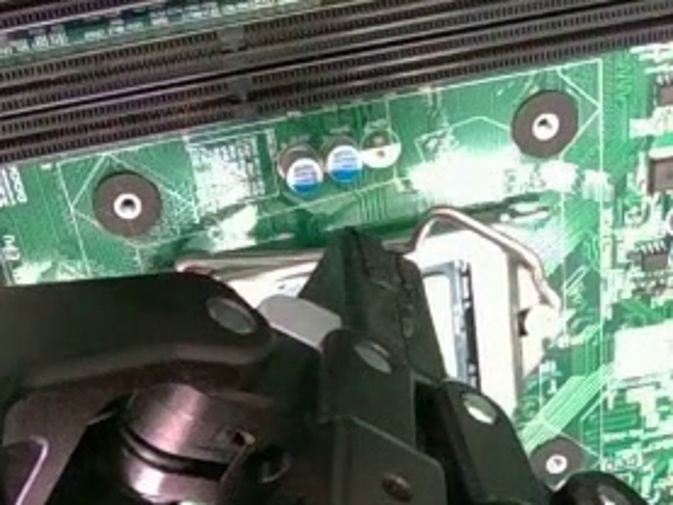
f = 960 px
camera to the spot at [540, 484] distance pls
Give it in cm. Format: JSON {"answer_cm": 11.7}
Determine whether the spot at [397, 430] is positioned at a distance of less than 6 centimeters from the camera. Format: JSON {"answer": false}
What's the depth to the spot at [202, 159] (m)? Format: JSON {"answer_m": 0.170}
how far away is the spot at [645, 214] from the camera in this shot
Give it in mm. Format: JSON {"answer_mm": 187}
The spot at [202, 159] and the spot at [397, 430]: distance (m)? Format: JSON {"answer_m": 0.078}
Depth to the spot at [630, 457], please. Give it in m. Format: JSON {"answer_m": 0.210}
